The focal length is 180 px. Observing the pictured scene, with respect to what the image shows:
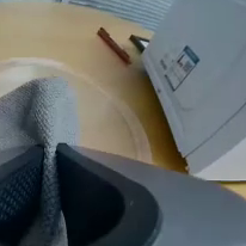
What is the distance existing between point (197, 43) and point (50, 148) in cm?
27.1

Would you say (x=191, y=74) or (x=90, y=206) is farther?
(x=191, y=74)

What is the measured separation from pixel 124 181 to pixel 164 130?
25.4 cm

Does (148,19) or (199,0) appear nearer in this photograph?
(199,0)

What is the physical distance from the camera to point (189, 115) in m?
0.279

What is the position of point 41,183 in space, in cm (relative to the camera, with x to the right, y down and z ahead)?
(-4.6, 3.9, 10.7)

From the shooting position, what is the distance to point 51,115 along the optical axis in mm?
109

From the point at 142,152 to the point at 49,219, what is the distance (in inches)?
6.73

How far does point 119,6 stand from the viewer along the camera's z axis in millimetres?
770

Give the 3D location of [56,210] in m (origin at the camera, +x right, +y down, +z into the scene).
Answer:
(-0.037, 0.057, 0.113)

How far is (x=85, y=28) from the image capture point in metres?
0.452

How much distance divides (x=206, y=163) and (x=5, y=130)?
227 mm

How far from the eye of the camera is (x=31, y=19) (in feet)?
1.134

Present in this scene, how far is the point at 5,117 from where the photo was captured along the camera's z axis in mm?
111

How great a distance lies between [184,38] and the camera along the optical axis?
0.996 ft

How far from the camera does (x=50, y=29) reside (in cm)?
35.9

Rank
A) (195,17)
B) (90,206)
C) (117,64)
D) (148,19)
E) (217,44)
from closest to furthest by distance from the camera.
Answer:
(90,206)
(217,44)
(195,17)
(117,64)
(148,19)
